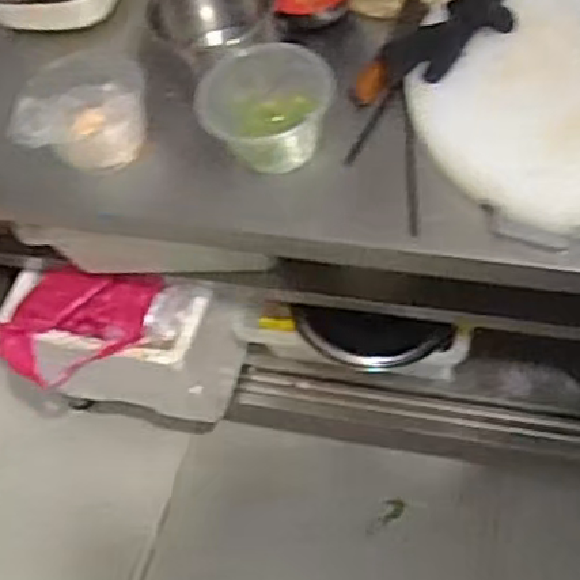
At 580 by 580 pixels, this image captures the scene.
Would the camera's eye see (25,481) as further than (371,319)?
Yes

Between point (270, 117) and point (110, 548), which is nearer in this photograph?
point (270, 117)

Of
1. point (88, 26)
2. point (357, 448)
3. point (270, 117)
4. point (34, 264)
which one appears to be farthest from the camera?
point (357, 448)

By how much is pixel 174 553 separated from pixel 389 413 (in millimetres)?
461

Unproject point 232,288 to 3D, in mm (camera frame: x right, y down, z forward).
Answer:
(-81, -3, 1297)

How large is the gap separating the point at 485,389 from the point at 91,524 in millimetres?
732

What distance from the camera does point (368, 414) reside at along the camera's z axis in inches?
55.72

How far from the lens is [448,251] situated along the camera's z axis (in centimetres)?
89.2

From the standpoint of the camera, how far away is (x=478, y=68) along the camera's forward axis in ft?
3.115

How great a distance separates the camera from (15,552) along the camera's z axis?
5.301 ft

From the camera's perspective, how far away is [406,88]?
38.01 inches

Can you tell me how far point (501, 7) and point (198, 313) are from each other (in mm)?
605

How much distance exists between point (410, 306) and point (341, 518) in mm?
505

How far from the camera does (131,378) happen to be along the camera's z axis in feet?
4.644

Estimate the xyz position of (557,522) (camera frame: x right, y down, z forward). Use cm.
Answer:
(41.9, 36.3, 139.3)

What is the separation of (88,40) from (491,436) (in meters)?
0.818

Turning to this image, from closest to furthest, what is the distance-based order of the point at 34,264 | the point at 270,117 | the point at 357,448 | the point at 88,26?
the point at 270,117 → the point at 88,26 → the point at 34,264 → the point at 357,448

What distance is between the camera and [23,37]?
1134mm

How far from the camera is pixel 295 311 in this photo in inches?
50.04

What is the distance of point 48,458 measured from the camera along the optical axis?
1.678 metres

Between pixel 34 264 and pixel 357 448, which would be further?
pixel 357 448

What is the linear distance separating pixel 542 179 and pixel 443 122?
0.128 metres

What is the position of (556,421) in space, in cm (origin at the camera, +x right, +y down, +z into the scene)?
(40.6, 20.1, 134.4)
